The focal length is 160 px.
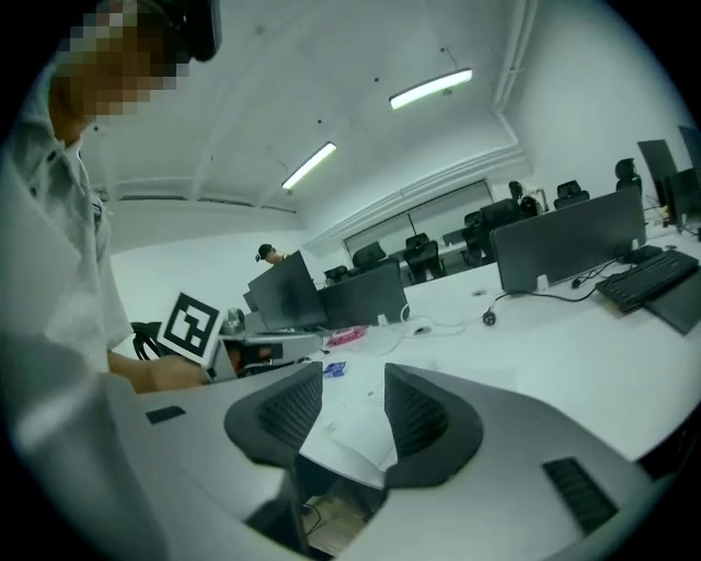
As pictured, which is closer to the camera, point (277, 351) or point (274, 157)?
point (277, 351)

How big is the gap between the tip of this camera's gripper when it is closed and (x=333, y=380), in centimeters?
45.0

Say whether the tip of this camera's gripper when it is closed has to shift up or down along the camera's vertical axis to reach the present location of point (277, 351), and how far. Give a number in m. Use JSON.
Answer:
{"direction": "down", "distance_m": 0.029}

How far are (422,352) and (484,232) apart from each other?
1233mm

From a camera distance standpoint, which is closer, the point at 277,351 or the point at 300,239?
the point at 277,351

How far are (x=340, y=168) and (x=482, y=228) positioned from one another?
3300mm

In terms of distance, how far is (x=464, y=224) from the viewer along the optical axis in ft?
7.335

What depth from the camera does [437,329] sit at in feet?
1.735

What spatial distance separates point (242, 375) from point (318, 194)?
4.319 metres

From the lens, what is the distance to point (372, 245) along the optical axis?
57.82 inches

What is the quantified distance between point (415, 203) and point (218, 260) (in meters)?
4.021

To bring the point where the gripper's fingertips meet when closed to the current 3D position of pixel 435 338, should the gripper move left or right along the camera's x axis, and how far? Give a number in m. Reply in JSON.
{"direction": "right", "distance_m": 0.271}

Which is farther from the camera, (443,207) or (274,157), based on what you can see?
(443,207)

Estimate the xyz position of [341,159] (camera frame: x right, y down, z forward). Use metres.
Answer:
(-0.252, -2.553, 3.015)

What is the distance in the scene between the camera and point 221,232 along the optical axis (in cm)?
262.6

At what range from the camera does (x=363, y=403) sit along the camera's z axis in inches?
13.37

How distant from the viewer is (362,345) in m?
0.636

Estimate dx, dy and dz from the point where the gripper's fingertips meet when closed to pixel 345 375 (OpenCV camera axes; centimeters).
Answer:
(-1.7, 24.2, 37.3)

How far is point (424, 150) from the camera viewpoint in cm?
247.0

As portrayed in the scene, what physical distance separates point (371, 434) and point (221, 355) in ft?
0.980

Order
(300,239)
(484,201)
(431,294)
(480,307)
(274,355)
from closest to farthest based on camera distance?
(274,355)
(480,307)
(431,294)
(484,201)
(300,239)

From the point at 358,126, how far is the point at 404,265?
2641mm

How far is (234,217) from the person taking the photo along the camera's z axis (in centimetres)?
293.3

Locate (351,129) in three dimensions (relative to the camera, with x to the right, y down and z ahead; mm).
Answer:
(-38, -2612, 2275)

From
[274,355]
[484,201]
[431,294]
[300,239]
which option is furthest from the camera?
[300,239]

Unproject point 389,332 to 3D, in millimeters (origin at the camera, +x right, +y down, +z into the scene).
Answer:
(148, 211, 657)

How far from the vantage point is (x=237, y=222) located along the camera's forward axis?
2.957 meters
